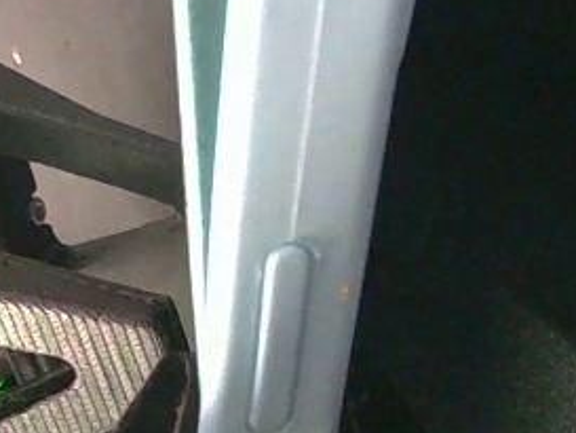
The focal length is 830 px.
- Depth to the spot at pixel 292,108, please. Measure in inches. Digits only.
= 2.3
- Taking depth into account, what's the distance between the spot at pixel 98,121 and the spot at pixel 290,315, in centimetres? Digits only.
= 9.9
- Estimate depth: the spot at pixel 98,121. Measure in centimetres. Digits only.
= 15.7
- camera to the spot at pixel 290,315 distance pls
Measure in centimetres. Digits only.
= 6.8
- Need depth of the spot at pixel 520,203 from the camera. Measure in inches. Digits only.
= 3.9
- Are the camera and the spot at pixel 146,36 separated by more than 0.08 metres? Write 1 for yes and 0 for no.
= 1
